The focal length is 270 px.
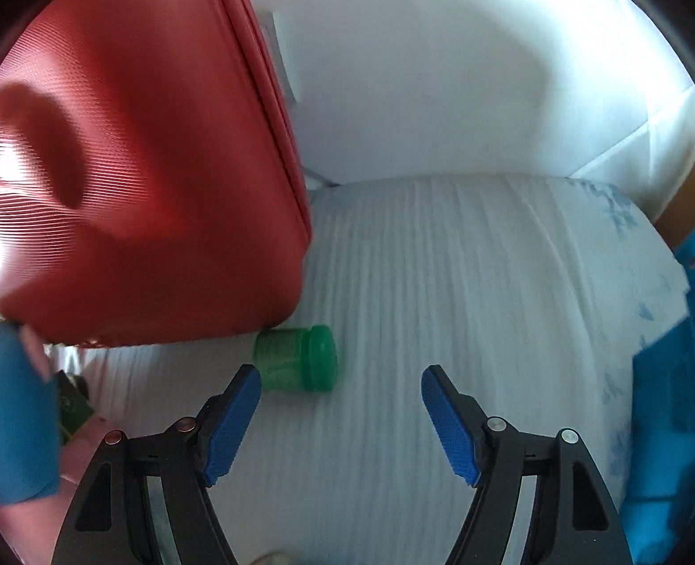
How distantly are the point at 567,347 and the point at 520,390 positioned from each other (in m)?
0.07

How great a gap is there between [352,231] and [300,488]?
25.3 centimetres

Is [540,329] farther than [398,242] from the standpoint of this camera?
No

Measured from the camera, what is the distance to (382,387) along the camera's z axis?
199 millimetres

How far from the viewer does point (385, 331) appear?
226mm

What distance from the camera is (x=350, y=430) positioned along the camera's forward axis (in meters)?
0.18

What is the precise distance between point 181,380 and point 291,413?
0.432 ft

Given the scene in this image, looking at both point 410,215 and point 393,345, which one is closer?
point 393,345

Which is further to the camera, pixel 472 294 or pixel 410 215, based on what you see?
pixel 410 215

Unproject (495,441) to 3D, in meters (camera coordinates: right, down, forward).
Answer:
(0.044, 0.045, 0.062)

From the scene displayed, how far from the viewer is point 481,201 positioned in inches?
11.73

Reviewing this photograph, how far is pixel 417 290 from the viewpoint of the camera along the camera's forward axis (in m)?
0.24

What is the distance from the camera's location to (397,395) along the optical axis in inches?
7.62

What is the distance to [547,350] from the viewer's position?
187 millimetres

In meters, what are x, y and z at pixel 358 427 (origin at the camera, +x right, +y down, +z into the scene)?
(0.009, 0.107, 0.184)

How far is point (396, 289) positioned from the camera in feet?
0.81

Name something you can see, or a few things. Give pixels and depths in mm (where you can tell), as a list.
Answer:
- small green jar [298, 365]
- red case [146, 192]
- white cloth [480, 281]: 237 mm

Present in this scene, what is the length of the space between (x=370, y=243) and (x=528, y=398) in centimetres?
21.1
